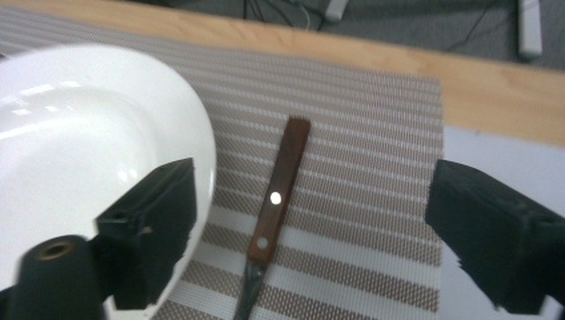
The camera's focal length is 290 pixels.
Tell which is farther away: point <515, 156> or point <128, 286>. Tell me briefly. Answer: Point <515, 156>, I'd say.
Is point <291, 160> at a shallower depth than point <163, 279>? Answer: no
What depth does the camera see point <341, 92> at? Roughly is fine. Tell me briefly. Answer: I'd say 224 millimeters.
Estimate depth: point <415, 183>. Roughly is fine. Tell me briefly. Answer: Approximately 181 millimeters.
i need the depth for point <493, 275>
Roughly is fine. Tell me briefly. Answer: I'd say 69 millimeters.
Please determine how far apart point <493, 275> and point <163, 279> are. Roughly is fine. Tell me briefly. Answer: Just about 81 millimeters.
